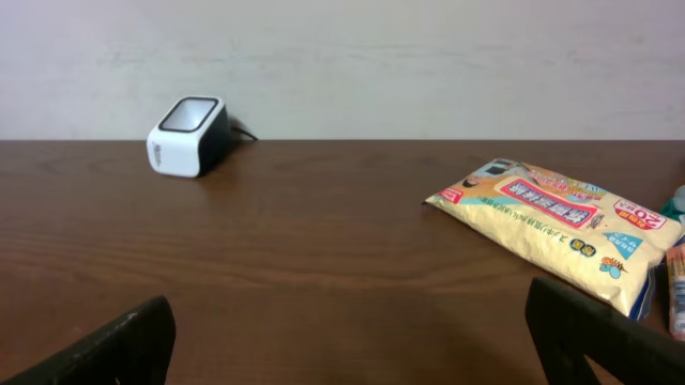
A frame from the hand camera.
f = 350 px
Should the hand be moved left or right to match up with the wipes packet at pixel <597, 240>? Hmm, right.
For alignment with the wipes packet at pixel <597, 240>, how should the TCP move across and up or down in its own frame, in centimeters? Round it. Move the gripper 23 centimeters right and 10 centimeters down.
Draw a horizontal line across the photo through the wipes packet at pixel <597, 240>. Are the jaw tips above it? No.
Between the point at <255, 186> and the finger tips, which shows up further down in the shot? The finger tips are further down in the shot.
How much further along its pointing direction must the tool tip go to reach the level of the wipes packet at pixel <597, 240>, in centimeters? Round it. Around 19 centimeters forward.
